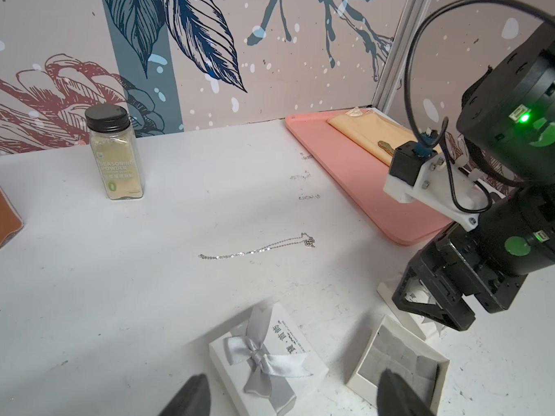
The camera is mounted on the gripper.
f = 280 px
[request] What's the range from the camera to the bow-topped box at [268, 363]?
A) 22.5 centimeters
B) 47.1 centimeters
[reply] A
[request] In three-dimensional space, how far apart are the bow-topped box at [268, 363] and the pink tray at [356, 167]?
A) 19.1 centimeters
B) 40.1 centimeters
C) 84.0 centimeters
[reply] B
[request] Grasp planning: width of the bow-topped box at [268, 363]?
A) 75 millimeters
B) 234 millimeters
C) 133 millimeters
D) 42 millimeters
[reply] A
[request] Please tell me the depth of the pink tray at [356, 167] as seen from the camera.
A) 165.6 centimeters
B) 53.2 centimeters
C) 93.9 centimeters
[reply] B
